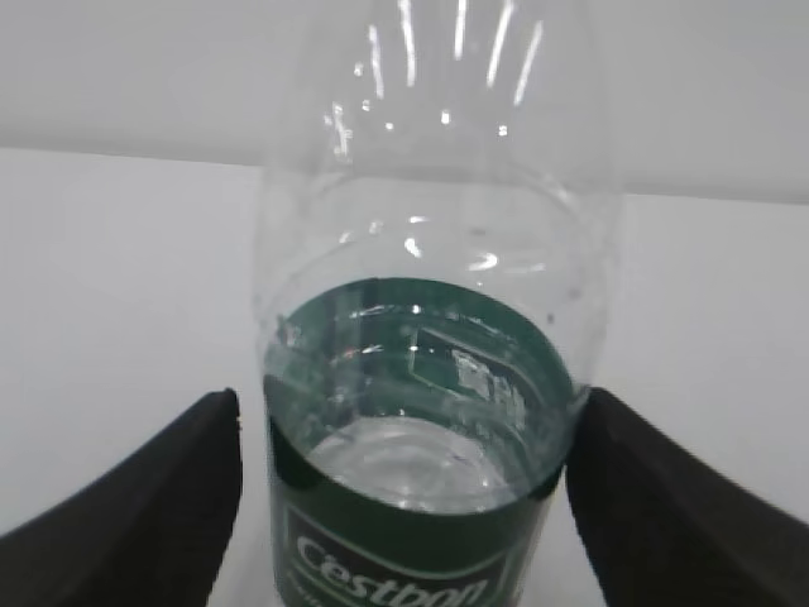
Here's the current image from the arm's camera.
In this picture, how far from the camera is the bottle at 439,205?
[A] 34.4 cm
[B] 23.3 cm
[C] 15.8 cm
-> A
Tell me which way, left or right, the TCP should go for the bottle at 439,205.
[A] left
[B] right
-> B
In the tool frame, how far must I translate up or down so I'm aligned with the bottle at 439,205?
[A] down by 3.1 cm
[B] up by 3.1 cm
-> A
